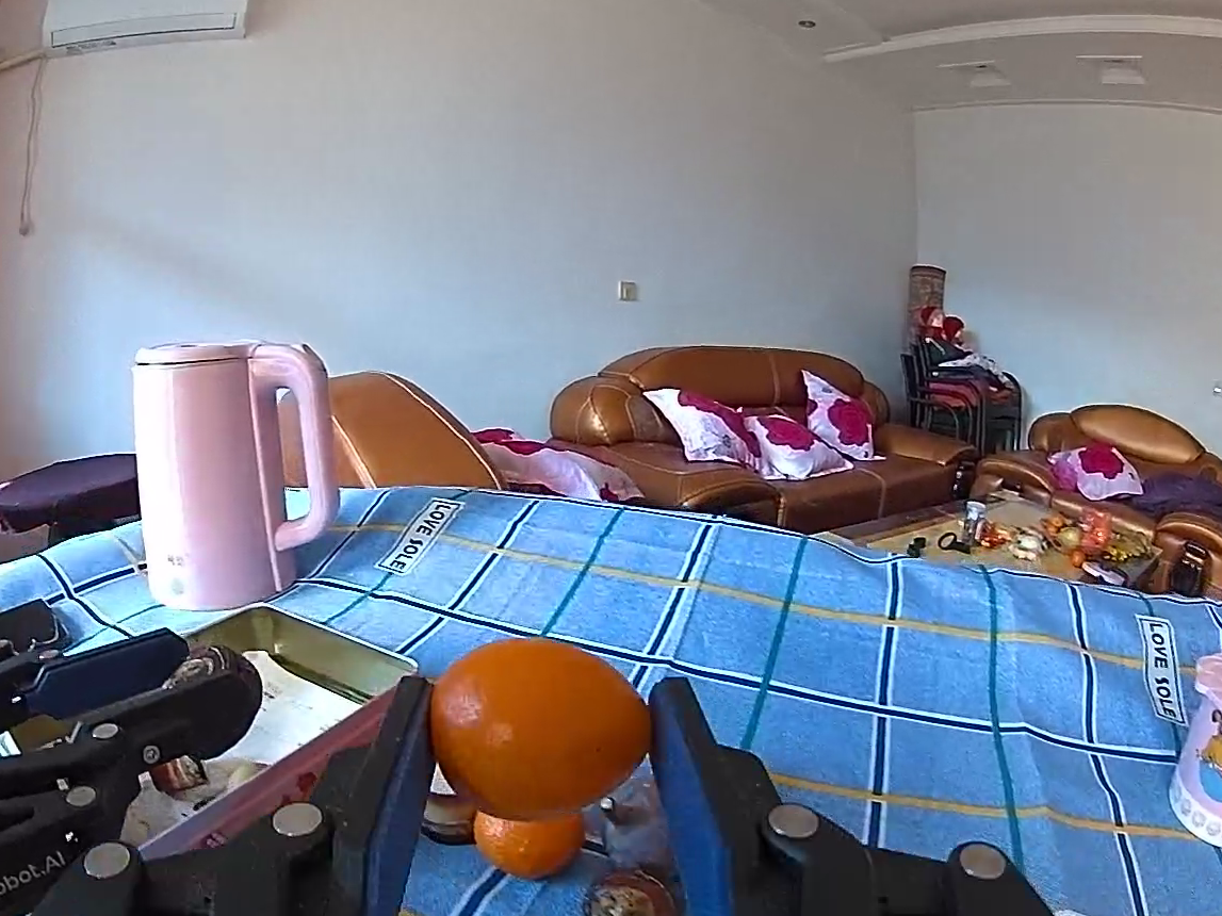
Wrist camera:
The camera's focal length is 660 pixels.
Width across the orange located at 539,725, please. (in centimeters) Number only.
3.8
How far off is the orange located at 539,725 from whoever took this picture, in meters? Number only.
0.104
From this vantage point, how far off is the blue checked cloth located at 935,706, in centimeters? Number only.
34.0
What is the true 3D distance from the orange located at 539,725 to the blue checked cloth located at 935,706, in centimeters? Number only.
34.9
